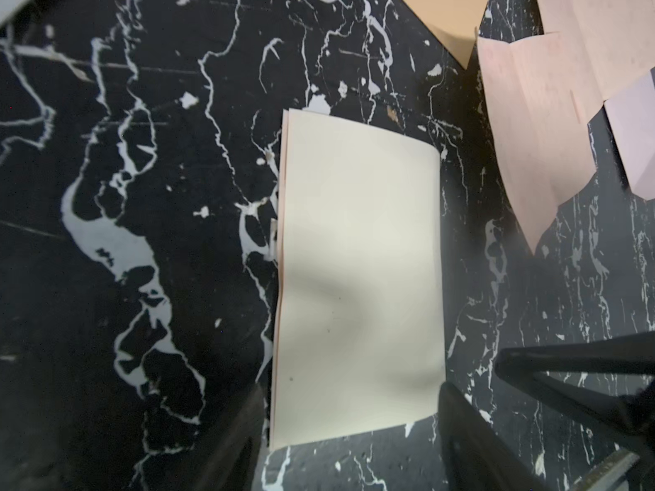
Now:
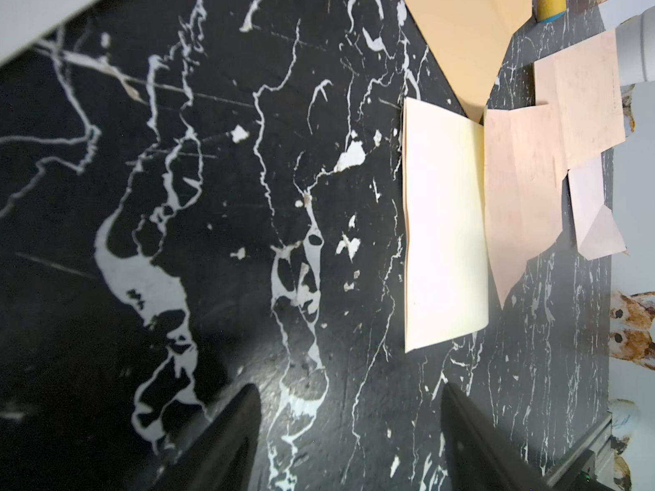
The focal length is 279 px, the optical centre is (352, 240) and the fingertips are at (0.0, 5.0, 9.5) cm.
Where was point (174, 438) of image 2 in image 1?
[158, 384]
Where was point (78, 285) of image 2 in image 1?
[50, 246]
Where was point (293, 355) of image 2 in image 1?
[272, 308]
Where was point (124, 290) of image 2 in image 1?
[93, 249]
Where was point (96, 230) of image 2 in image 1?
[60, 197]
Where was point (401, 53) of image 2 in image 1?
[360, 1]
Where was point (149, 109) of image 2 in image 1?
[97, 87]
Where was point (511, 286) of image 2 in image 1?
[540, 235]
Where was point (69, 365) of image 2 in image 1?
[50, 316]
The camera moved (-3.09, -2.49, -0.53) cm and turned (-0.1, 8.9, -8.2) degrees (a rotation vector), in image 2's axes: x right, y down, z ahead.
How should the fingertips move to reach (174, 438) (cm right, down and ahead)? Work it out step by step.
Same point in image 1: (158, 384)
Lens distortion: small
Without the rotation = (158, 384) rotated by (0.1, -8.9, 8.2) degrees = (63, 367)
Shift in x = 63 - 174 = -111 px
Pixels from centre = 63 - 352 = -289 px
Depth = (focal length * move right - pixels from centre * move ahead) / shift = (279 * (-3.09) - (-289) * (-0.53)) / (-111) = (-862.11 - 153.17) / (-111) = -1015.28 / (-111) = 9.1 cm
Right of the camera ≈ -5.8 cm
Down from the camera ≈ 6.0 cm
Offset = (right, down, depth) - fingertips = (-5.8, 6.0, 9.1) - (0.0, 5.0, 9.5) = (-5.8, 1.0, -0.4) cm
Is that point where the fingertips would close? no
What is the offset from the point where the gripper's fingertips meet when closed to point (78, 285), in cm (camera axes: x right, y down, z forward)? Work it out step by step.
Same point in image 1: (50, 246)
Lens distortion: small
Without the rotation = (50, 246) rotated by (0.1, -8.9, 8.2) degrees = (-61, 191)
Shift in x = -61 - 78 = -139 px
Pixels from centre = -61 - 352 = -413 px
Depth = (focal length * move right - pixels from centre * move ahead) / shift = (279 * (-3.09) - (-413) * (-0.53)) / (-139) = (-862.11 - 218.89) / (-139) = -1081 / (-139) = 7.8 cm
Right of the camera = (x - centre x) * depth / focal length = (78 - 352) * 7.8 / 279 = -7.7 cm
Down from the camera = (y - centre y) * depth / focal length = (285 - 240) * 7.8 / 279 = 1.3 cm
Offset = (right, down, depth) - fingertips = (-7.7, 1.3, 7.8) - (0.0, 5.0, 9.5) = (-7.7, -3.7, -1.7) cm
Is that point where the fingertips would close? no
